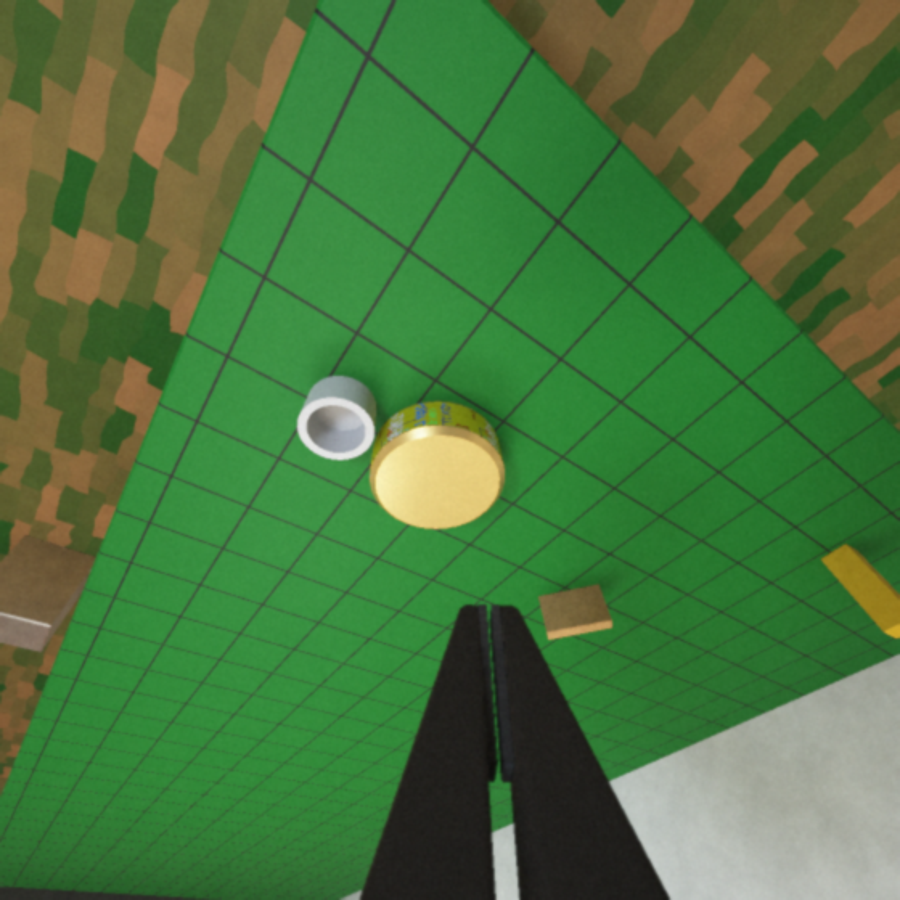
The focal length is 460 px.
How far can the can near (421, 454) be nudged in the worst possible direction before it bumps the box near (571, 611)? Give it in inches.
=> 6 inches.
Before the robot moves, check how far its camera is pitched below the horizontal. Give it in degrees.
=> 53 degrees.
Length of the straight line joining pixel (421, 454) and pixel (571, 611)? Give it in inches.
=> 9 inches.
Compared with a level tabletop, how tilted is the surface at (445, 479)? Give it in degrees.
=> 0 degrees.
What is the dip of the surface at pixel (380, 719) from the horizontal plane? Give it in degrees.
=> 0 degrees.
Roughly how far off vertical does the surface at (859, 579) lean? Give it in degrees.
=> 0 degrees.
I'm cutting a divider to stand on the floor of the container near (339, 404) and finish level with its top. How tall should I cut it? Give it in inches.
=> 1 inch.
